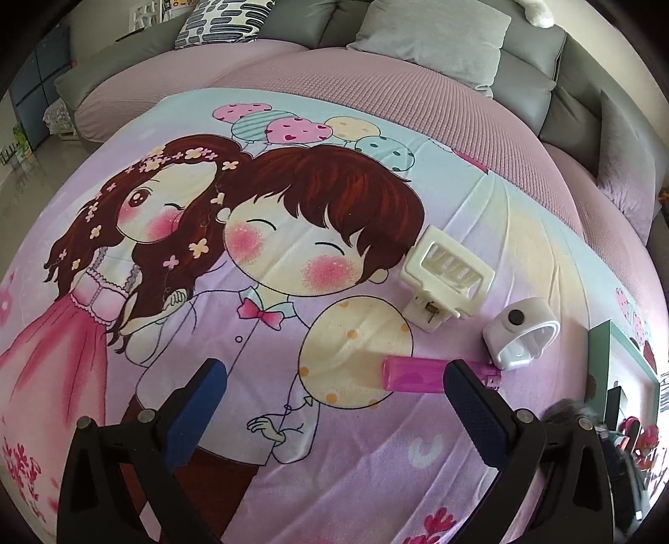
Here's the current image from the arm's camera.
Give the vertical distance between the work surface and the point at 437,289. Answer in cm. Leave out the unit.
2.4
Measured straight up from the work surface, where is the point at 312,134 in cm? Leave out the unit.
0.0
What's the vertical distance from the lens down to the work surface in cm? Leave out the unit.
13.3
